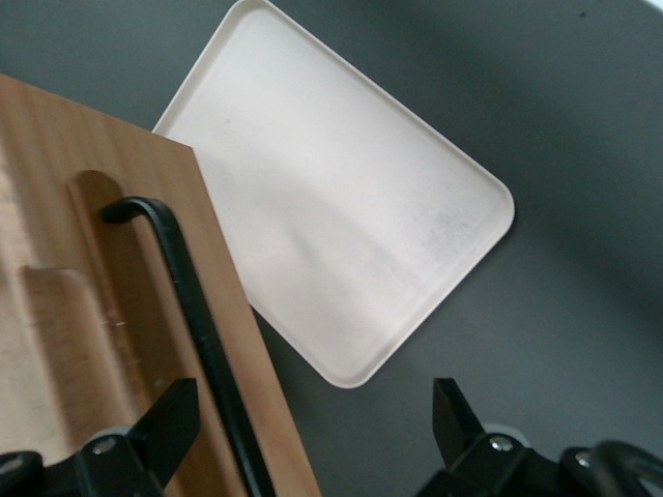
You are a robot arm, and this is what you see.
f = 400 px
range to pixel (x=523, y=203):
37cm
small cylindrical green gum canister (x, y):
Not in view
